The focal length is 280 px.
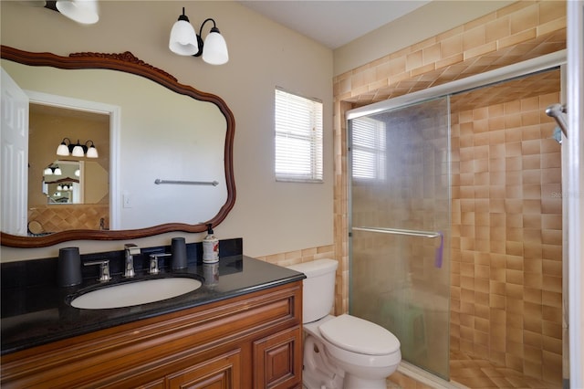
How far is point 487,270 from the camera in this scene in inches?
92.0

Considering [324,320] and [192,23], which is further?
[324,320]

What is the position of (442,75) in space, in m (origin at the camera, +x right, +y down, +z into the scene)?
(0.94, -0.75, 1.77)

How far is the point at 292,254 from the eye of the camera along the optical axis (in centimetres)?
205

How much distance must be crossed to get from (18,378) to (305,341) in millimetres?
1549

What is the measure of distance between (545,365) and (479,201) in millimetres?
1248

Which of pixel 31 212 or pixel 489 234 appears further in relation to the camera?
pixel 489 234

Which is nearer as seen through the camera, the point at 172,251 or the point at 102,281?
the point at 102,281

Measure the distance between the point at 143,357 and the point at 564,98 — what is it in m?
2.02

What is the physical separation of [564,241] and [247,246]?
64.5 inches

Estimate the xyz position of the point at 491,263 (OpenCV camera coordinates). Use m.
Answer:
(1.64, 0.57, 2.32)

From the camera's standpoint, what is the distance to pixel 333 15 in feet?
6.19

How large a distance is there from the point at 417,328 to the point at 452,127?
1715 millimetres

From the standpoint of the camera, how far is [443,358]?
184 cm

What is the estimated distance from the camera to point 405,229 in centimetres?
204

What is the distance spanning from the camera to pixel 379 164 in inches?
85.4

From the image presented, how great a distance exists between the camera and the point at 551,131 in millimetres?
2018

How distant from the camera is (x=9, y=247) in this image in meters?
1.13

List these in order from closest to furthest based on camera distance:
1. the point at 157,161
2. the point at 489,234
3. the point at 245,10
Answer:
the point at 157,161 → the point at 245,10 → the point at 489,234

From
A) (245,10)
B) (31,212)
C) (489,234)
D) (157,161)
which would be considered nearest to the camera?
(31,212)

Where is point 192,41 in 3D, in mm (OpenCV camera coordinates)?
(-504, -771, 1423)

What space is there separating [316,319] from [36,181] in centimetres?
171

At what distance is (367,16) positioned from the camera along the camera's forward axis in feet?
6.20
